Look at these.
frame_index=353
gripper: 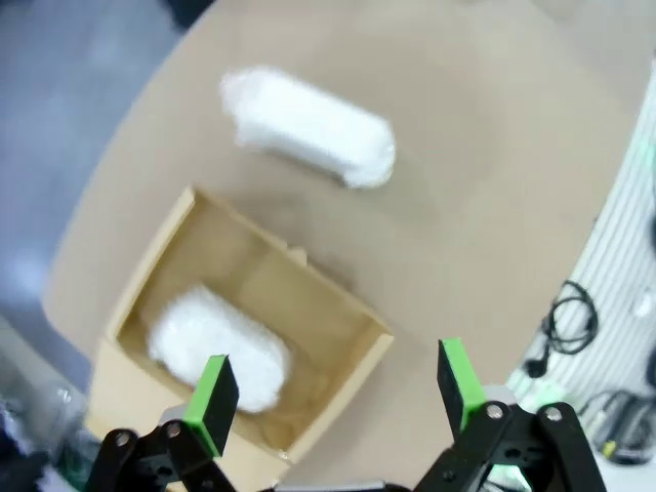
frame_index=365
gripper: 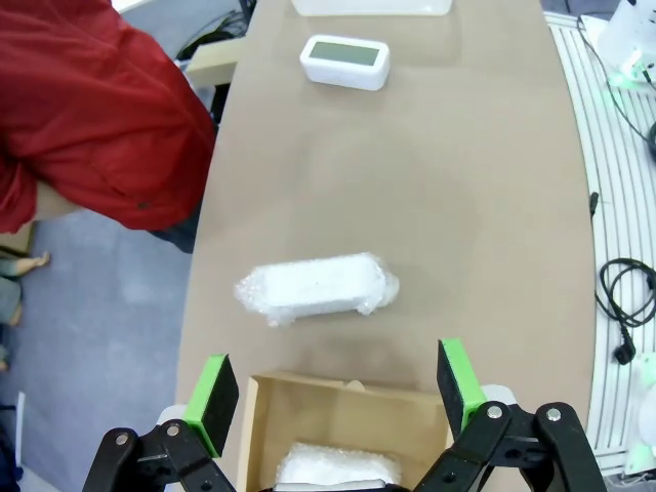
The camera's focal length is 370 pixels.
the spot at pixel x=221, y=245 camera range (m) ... 0.546
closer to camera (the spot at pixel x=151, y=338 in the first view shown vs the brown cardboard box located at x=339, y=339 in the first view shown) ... spot at pixel x=151, y=338 in the first view shown
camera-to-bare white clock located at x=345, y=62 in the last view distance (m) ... 0.530
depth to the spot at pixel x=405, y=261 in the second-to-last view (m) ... 0.434
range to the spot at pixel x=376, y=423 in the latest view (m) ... 0.447
